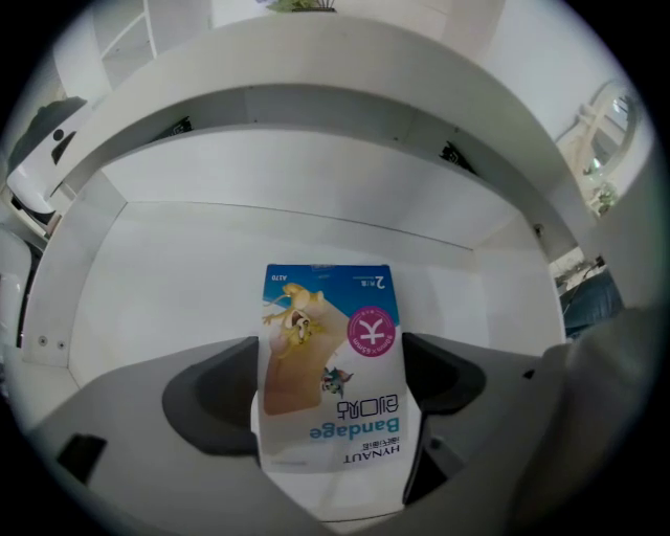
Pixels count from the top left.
Which has more distance from the camera: pixel <462, 296> or pixel <379, 269>?
A. pixel <379, 269>
B. pixel <462, 296>
Answer: B. pixel <462, 296>
Compare the depth of pixel <356, 207> and pixel <246, 396>; which is closer to the camera?
A. pixel <246, 396>
B. pixel <356, 207>
Answer: A. pixel <246, 396>
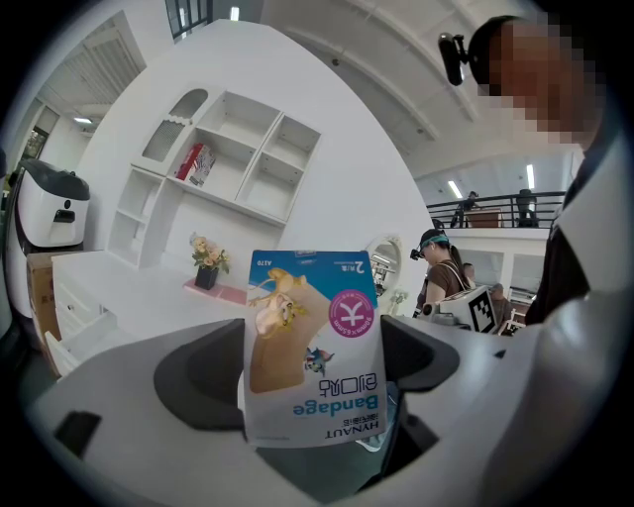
Which has more distance from the camera: pixel <341, 145> or the bandage box at <312, 348>?
A. the bandage box at <312, 348>
B. pixel <341, 145>
Answer: B. pixel <341, 145>
Compare the depth of pixel <372, 242> and pixel <280, 338>; which is closer to the camera?
A. pixel <372, 242>
B. pixel <280, 338>
Answer: B. pixel <280, 338>
